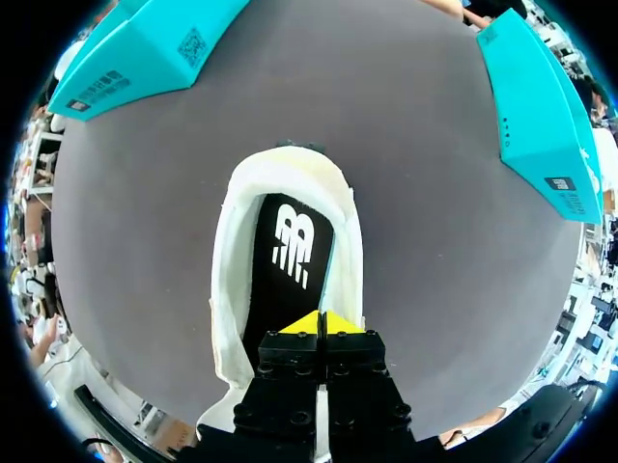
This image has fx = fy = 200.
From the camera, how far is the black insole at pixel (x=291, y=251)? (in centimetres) 14.4
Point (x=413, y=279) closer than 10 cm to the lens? no
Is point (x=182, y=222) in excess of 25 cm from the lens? no
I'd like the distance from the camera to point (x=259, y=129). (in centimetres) 17.1
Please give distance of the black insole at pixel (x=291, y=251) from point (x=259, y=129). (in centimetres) 12.4
